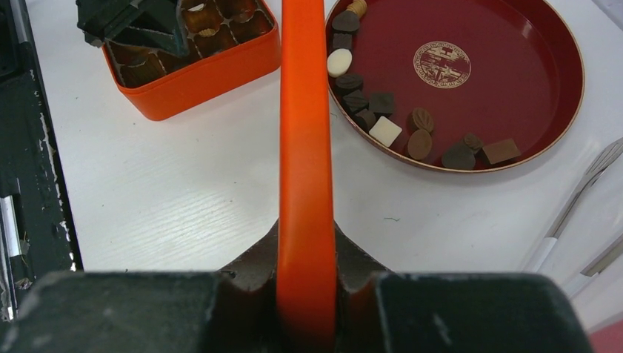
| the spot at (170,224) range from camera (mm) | 333 |
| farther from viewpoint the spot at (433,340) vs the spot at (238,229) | spot at (238,229) |
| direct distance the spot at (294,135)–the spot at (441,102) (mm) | 347 |
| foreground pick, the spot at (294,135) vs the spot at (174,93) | spot at (294,135) |
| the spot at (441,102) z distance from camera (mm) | 374 |
